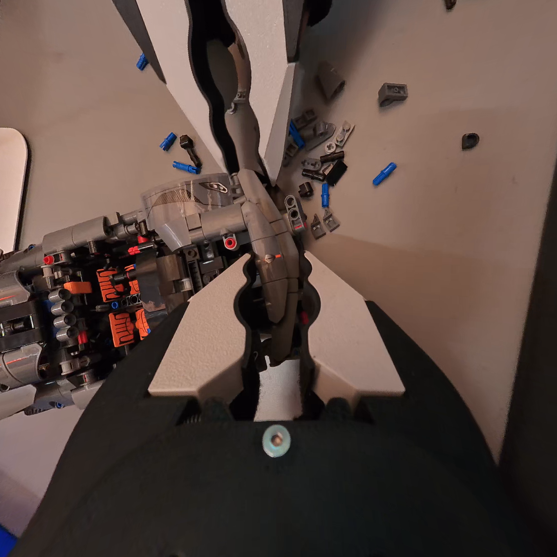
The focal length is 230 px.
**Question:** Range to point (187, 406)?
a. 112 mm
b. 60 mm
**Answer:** b.

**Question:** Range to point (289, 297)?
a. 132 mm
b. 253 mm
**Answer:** a.

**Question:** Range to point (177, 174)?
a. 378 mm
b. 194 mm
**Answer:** b.

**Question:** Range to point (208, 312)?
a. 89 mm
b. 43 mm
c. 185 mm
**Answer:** a.

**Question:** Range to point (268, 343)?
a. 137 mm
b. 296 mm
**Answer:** a.

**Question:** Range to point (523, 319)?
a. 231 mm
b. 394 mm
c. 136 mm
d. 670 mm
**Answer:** c.

